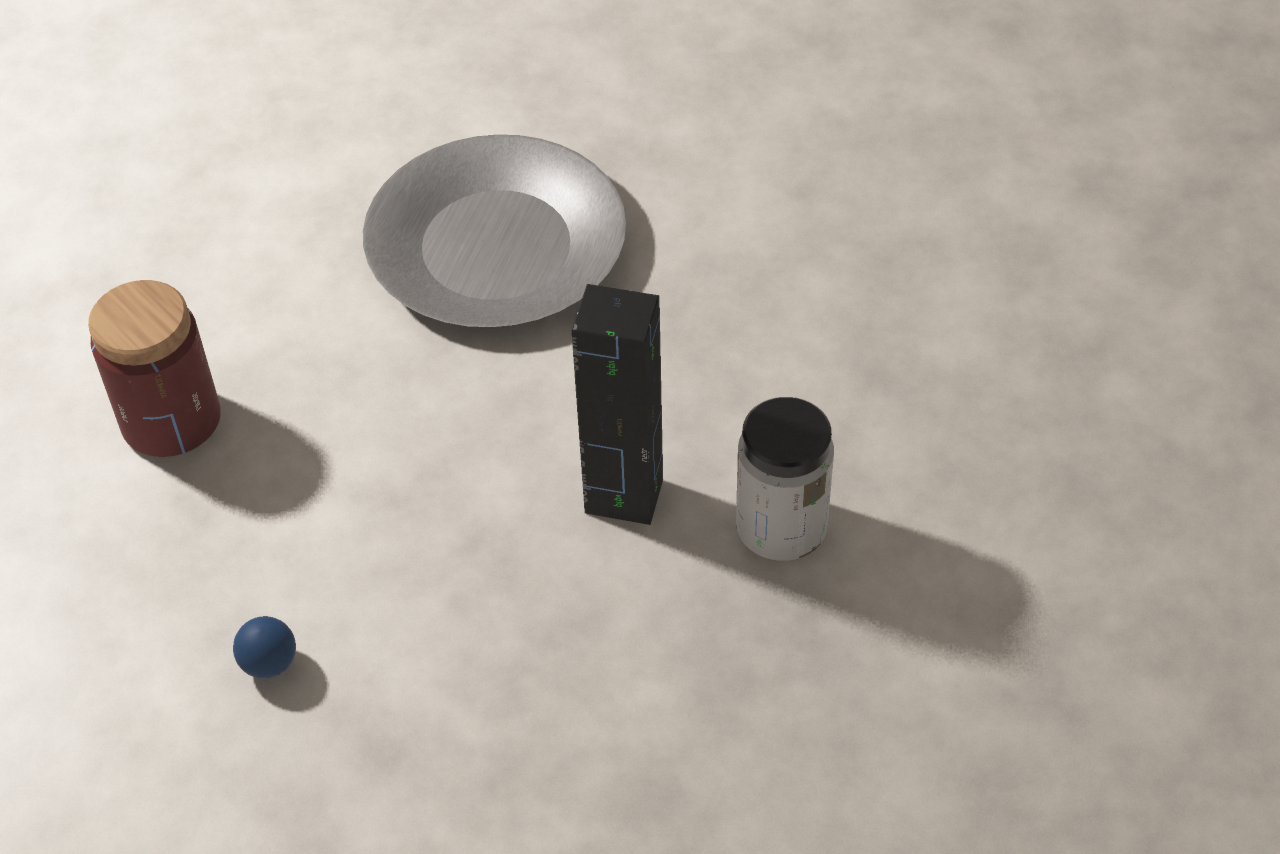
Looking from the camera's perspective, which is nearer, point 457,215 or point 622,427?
point 622,427

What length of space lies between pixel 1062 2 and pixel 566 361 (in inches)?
21.42

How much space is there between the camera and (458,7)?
1.701 metres

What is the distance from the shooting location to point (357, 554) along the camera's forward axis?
53.91 inches

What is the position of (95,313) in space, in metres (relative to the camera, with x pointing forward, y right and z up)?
(1.353, -0.355, 0.074)

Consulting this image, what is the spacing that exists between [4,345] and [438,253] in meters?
0.318

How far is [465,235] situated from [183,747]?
452mm

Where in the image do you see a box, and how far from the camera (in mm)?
(619, 402), 1281 mm

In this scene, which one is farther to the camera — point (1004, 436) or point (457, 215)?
point (457, 215)

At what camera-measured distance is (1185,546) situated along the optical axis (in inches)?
53.52

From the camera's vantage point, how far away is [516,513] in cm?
138.7

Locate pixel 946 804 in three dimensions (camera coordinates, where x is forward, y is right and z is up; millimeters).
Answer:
(1248, 185, -227)

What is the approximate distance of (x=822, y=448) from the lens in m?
1.282

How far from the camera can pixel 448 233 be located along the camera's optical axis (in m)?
1.540

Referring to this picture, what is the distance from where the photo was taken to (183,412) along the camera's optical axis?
1.387 metres

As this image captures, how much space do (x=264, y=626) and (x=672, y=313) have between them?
38.6 cm

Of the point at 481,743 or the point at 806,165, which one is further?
the point at 806,165

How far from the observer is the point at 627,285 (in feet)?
4.954
